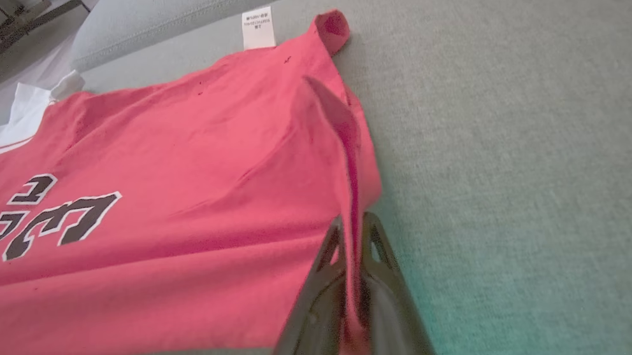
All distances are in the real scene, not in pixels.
Q1. What's the distance between the spot at [264, 324] and the spot at [434, 51]? Round it. Answer in a sentence.
A1. The distance from the spot at [264, 324] to the spot at [434, 51] is 8 inches.

Q2. What's the distance between the spot at [116, 249] and the spot at [581, 66]? Round it. Answer in a sentence.
A2. The distance from the spot at [116, 249] to the spot at [581, 66] is 11 inches.

Q3. What's the distance between the spot at [44, 24] and the spot at [111, 329]? Round it. Answer in a sentence.
A3. The distance from the spot at [44, 24] to the spot at [111, 329] is 119 inches.

Q4. In terms of distance to the camera, which is greater: the spot at [264, 324] or the spot at [111, 329]? Answer in a sentence.
A4. Out of the spot at [264, 324] and the spot at [111, 329], the one further from the camera is the spot at [111, 329].

Q5. Can you tell me which is farther away, the spot at [581, 66] or the spot at [44, 24]? Answer in a sentence.
A5. Comparing how far the spot at [581, 66] and the spot at [44, 24] are from the camera, the farther is the spot at [44, 24].

Q6. Tell me the distance from the camera to the spot at [116, 249]. Round it. Answer in a sentence.
A6. From the lens, the spot at [116, 249] is about 7 inches away.

